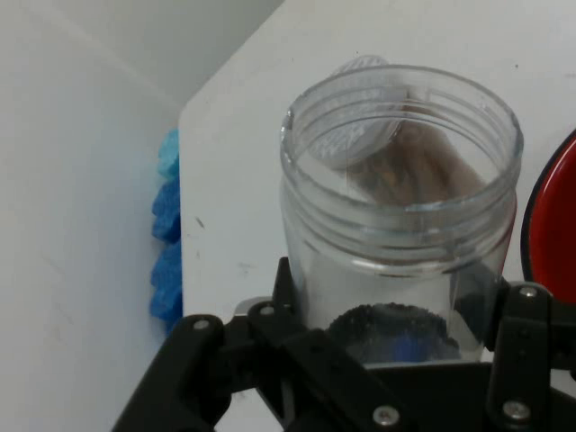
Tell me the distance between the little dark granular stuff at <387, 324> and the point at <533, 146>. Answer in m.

I get 0.249 metres.

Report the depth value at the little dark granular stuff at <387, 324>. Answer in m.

Roughly 0.156 metres from the viewpoint.

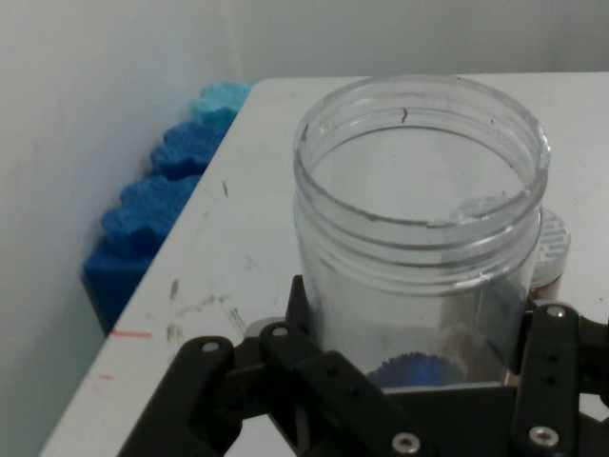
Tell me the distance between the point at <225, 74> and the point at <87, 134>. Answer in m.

I get 0.446 metres.

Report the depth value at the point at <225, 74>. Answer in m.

Roughly 1.062 metres from the viewpoint.

